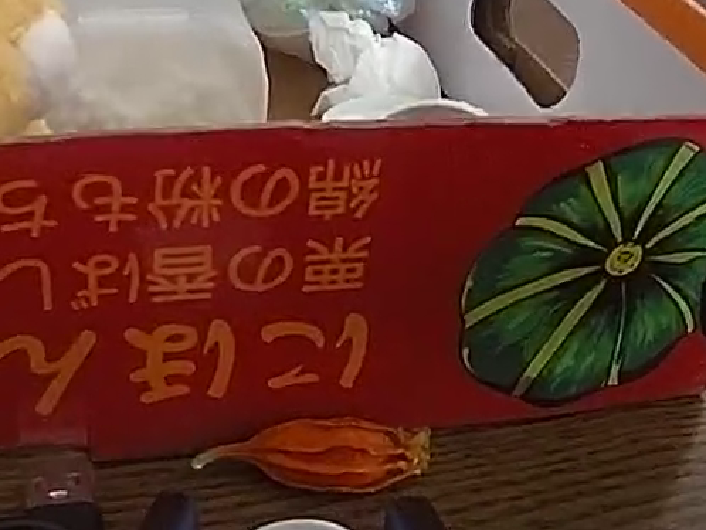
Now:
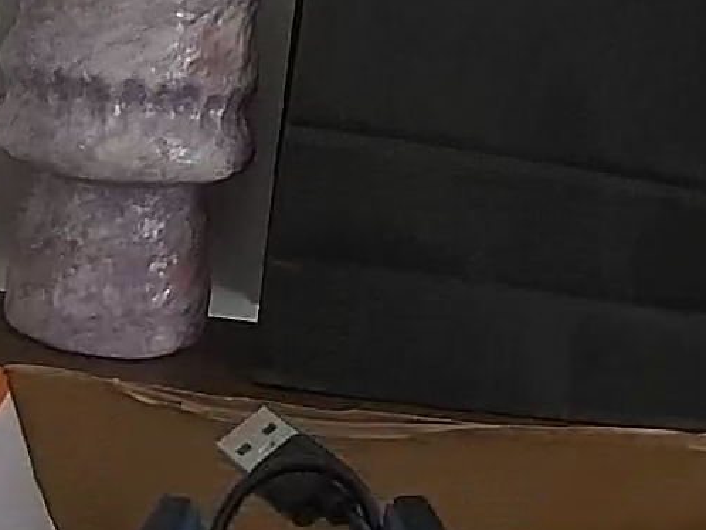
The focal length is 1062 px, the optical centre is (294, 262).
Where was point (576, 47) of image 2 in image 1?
out of view
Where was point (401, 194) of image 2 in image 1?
out of view
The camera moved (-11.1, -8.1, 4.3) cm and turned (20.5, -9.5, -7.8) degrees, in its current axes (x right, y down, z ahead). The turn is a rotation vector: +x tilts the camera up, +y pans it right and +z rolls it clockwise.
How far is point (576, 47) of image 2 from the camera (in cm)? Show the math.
In image 1: out of view, so can't triangulate
Depth by eye ≈ 49.7 cm
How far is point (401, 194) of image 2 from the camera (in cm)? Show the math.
In image 1: out of view, so can't triangulate
Depth by eye ≈ 51.2 cm
